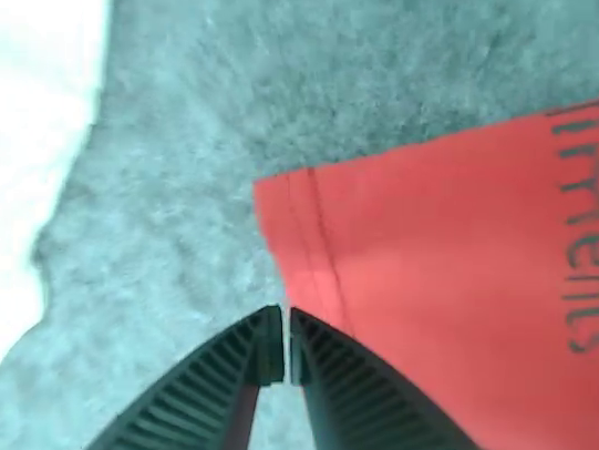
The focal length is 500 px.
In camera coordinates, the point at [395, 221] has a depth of 15 cm.
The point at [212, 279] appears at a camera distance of 16 cm.
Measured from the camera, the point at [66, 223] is 16 cm away.
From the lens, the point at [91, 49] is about 13 cm away.
